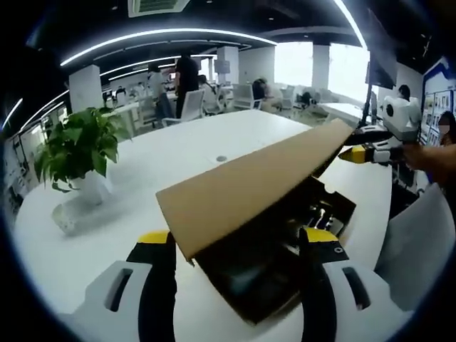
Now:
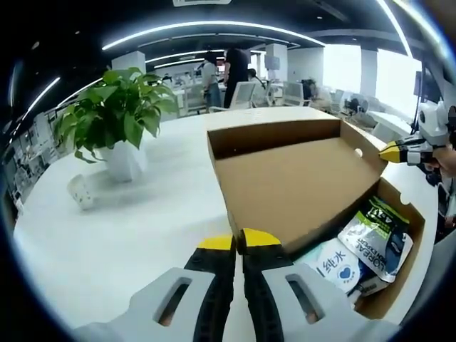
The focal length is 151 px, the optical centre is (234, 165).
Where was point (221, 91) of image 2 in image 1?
[173, 101]
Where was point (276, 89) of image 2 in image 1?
[227, 91]
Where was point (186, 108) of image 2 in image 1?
[141, 121]
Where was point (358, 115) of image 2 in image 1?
[310, 107]
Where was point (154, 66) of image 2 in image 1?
[109, 78]
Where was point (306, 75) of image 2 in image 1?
[257, 74]
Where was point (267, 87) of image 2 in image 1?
[217, 92]
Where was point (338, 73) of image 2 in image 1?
[289, 70]
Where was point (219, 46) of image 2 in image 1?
[172, 53]
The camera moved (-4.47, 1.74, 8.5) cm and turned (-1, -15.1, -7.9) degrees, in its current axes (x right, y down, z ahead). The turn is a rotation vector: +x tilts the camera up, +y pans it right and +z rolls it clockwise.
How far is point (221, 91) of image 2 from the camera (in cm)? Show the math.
Match in image 1: (173, 101)
Lens distortion: too large to triangulate
Depth ≈ 262.2 cm
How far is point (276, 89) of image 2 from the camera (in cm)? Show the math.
Match in image 1: (227, 91)
Lens distortion: too large to triangulate
Depth ≈ 344.2 cm
